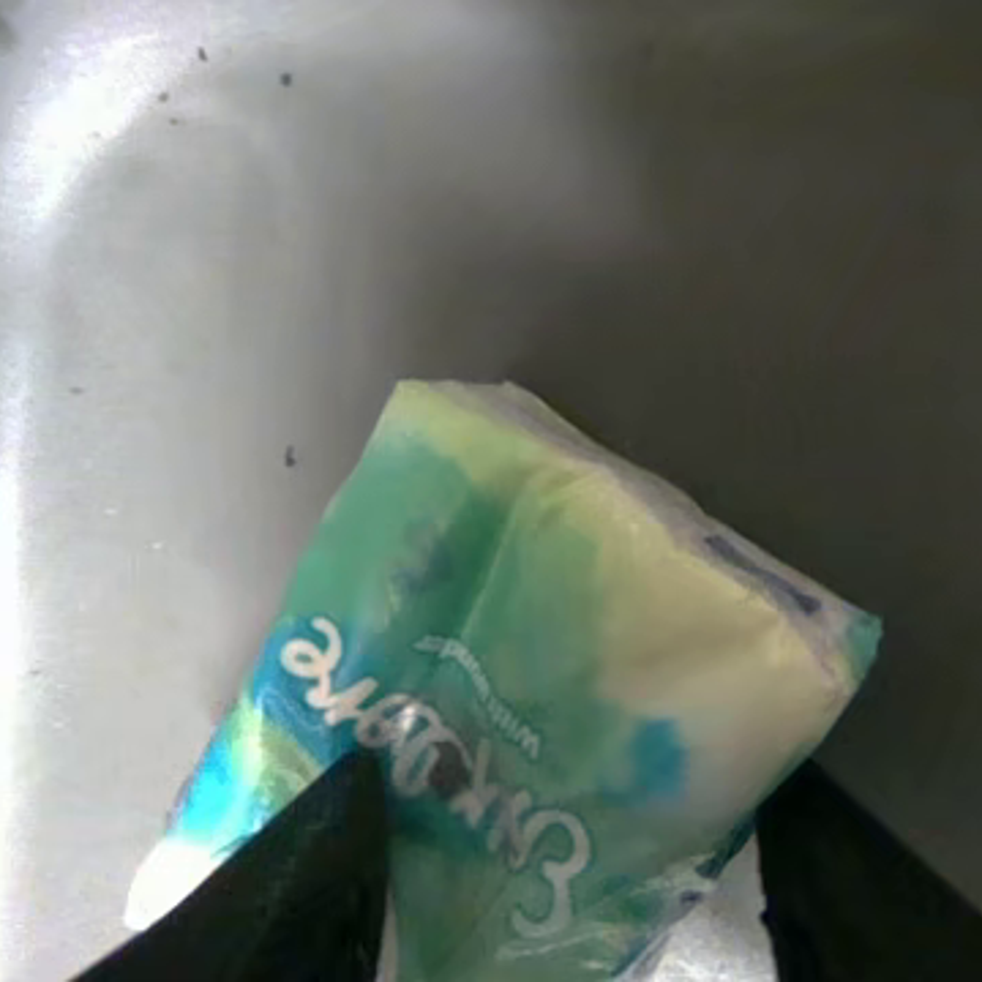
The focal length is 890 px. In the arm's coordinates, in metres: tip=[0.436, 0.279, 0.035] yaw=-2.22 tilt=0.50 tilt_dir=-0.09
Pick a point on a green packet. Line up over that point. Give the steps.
Green packet: at (560, 656)
Going straight down, the gripper lands at: (556, 805)
Offset right in the picture ≈ 0.006 m
Offset up in the picture ≈ 0.021 m
Picture right, in the arm's axes = (cos(yaw), sin(yaw)) = (cos(-2.22), sin(-2.22)) = (-0.605, -0.797)
Picture up, in the arm's axes = (-sin(yaw), cos(yaw)) = (0.797, -0.605)
Move = offset right * picture right + offset up * picture up = 0.006 * (-0.605, -0.797) + 0.021 * (0.797, -0.605) = (0.013, -0.017) m
New position = tip + move = (0.436, 0.279) + (0.013, -0.017) = (0.449, 0.262) m
Distance to move = sqrt(0.013^2 + (-0.017)^2) = 0.021 m
Lined up already (within 0.02 m)? 0.021 >= 0.02, so no
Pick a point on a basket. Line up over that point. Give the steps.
Basket: at (96, 325)
Going straight down, the gripper lands at: (556, 805)
Offset right in the picture ≈ -0.067 m
Offset up in the picture ≈ 0.055 m
Picture right, in the arm's axes = (cos(yaw), sin(yaw)) = (cos(-2.22), sin(-2.22)) = (-0.605, -0.797)
Picture up, in the arm's axes = (-sin(yaw), cos(yaw)) = (0.797, -0.605)
Move = offset right * picture right + offset up * picture up = -0.067 * (-0.605, -0.797) + 0.055 * (0.797, -0.605) = (0.084, 0.020) m
New position = tip + move = (0.436, 0.279) + (0.084, 0.020) = (0.520, 0.299) m
Distance to move = sqrt(0.084^2 + 0.020^2) = 0.086 m
Lined up already (within 0.02 m)? 0.086 >= 0.02, so no
